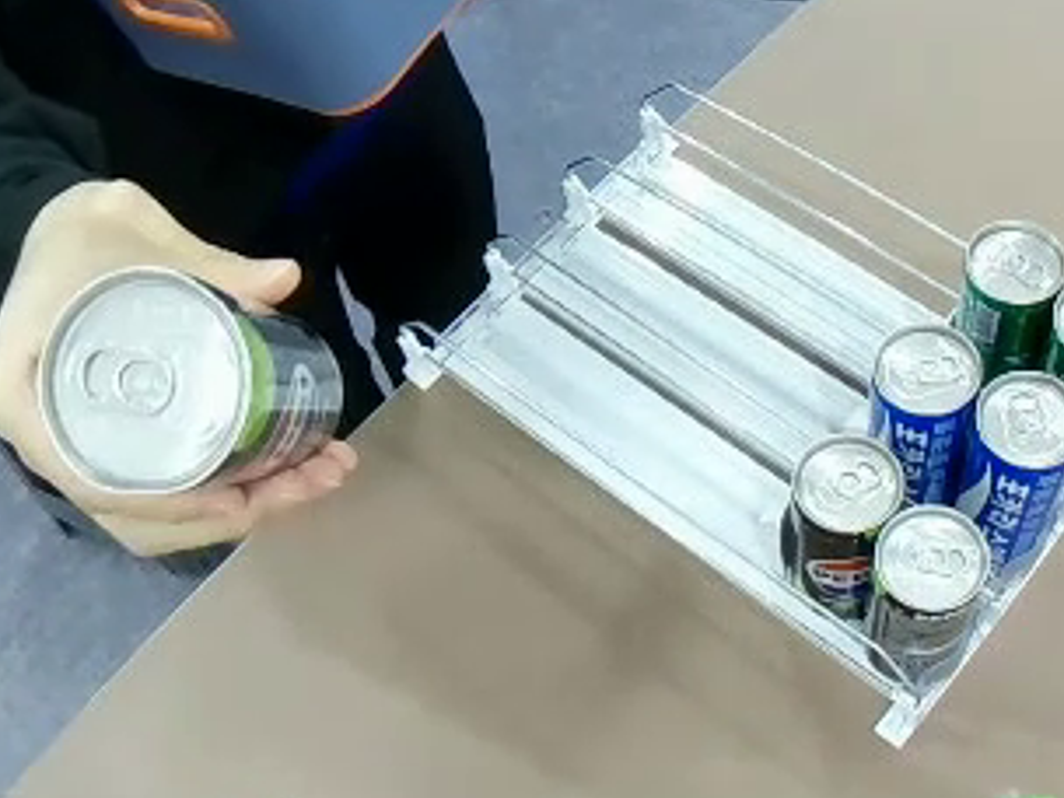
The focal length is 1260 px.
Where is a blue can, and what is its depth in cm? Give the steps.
Pixel: (929, 362)
Opposite edges: (872, 404), (969, 421)
Apparent size = √((969 − 872)² + (421 − 404)²) = 98 px
Physical size ≈ 4.6 cm
Depth = focal length × physical size ÷ apparent size = 1260 × 4.6 ÷ 98 = 59.1 cm
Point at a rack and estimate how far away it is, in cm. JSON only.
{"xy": [687, 327], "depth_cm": 76.7}
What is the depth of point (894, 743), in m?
0.629
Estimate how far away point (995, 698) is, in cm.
64.3
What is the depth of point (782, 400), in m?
0.737
